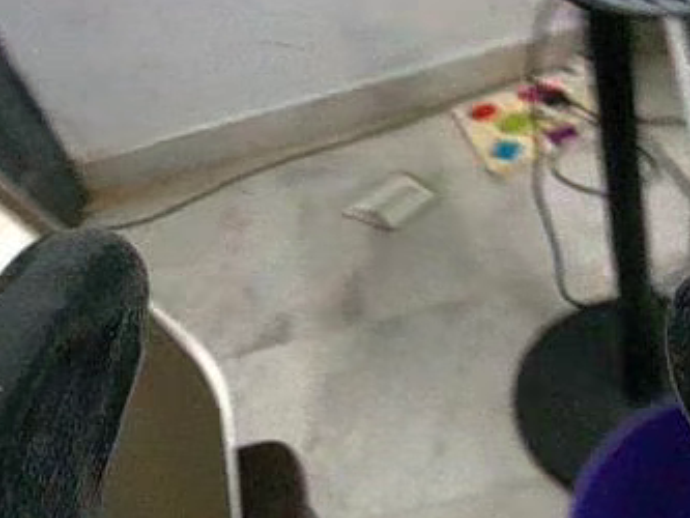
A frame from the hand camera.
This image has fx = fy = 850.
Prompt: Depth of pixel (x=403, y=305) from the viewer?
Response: That's 1.141 m.

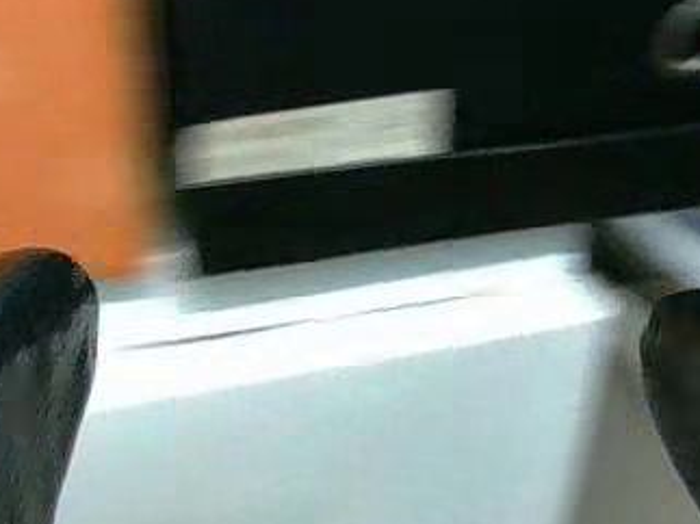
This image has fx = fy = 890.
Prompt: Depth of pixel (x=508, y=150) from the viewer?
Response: That's 0.254 m.

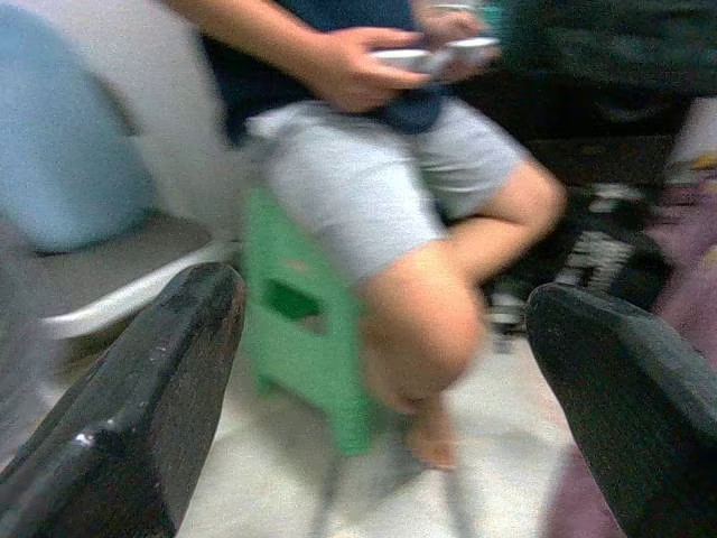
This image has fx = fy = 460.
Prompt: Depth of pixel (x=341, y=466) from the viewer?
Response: That's 0.927 m.

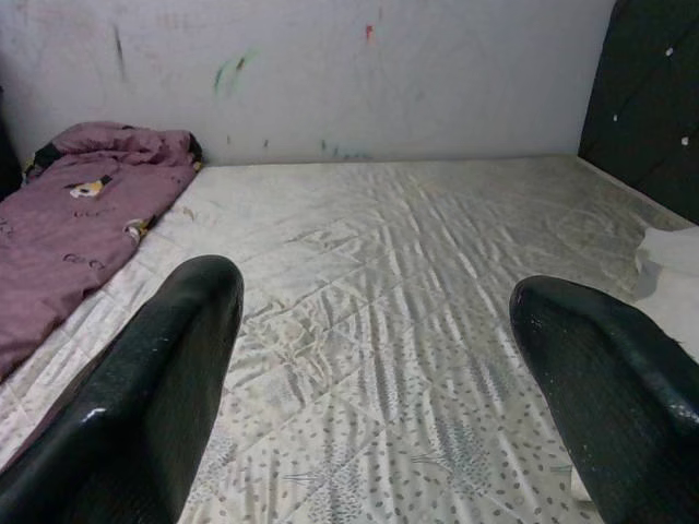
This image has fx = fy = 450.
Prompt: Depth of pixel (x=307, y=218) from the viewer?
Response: That's 1.061 m.

